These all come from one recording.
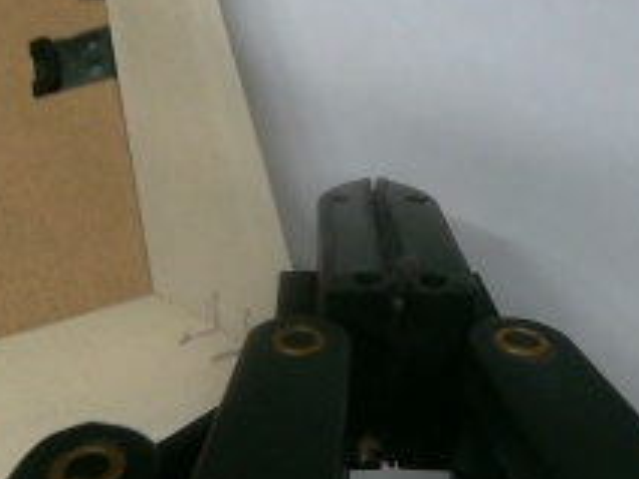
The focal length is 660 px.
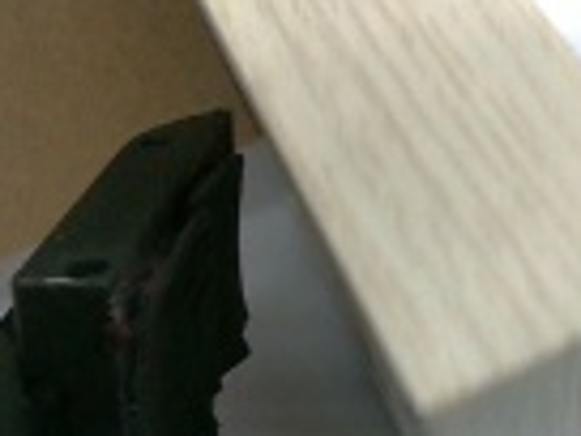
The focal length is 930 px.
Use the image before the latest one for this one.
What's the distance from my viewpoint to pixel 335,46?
roughly 14.8 centimetres
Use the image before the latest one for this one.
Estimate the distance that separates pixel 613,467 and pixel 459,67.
roughly 10.5 centimetres
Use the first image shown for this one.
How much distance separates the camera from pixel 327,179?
roughly 13.4 centimetres
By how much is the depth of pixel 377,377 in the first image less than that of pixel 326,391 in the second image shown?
17.2 centimetres
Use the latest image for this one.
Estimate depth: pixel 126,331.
roughly 7.2 centimetres
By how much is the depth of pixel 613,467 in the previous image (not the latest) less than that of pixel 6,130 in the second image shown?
14.6 centimetres
